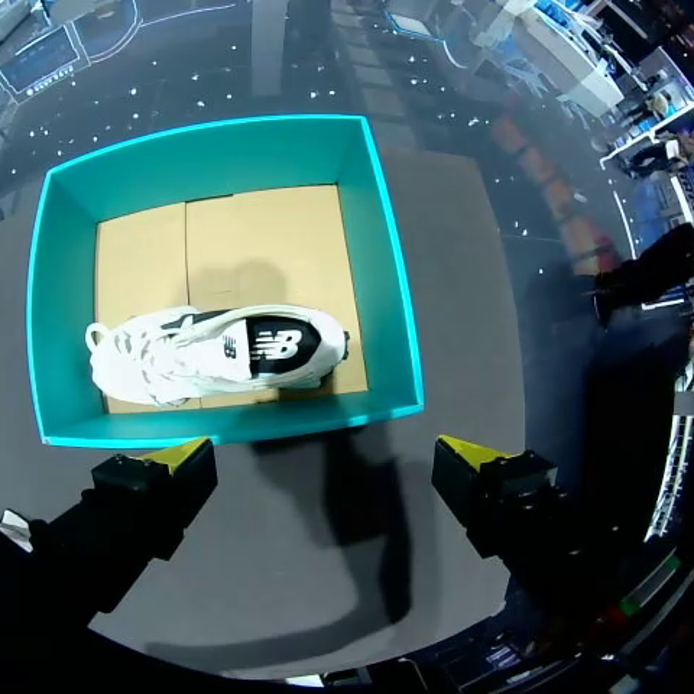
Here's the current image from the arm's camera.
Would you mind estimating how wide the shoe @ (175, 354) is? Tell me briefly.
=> It measures about 7.5 cm.
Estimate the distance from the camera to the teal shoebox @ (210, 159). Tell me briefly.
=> It's 29.1 cm away.
